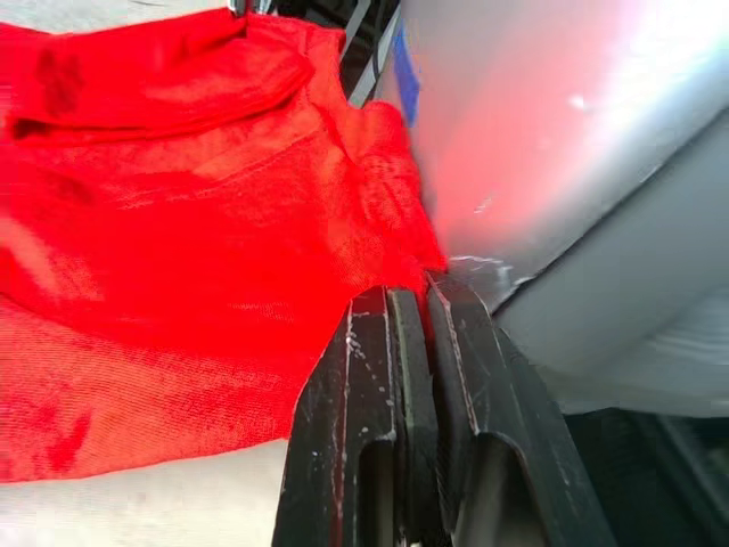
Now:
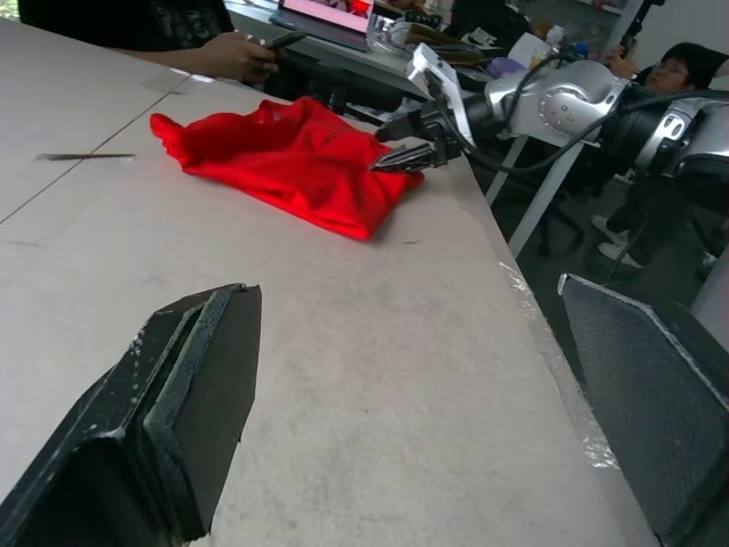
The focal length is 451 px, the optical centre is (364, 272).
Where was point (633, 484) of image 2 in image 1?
on the gripper
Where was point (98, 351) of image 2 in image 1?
out of view
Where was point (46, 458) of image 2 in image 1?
on the gripper
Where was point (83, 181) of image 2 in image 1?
out of view
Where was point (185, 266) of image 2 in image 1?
out of view
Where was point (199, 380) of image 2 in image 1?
on the gripper
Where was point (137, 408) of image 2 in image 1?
on the gripper
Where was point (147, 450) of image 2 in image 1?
on the gripper
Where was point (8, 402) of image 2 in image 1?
out of view
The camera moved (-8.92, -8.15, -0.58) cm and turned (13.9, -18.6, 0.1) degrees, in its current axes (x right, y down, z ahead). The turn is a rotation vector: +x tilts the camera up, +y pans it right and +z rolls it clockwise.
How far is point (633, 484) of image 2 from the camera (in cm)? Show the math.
Match in image 1: it moves with the camera, so can't triangulate
Depth by eye ≈ 7.6 cm
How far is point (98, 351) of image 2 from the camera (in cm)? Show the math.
Match in image 1: out of view, so can't triangulate
Depth by eye ≈ 21.1 cm
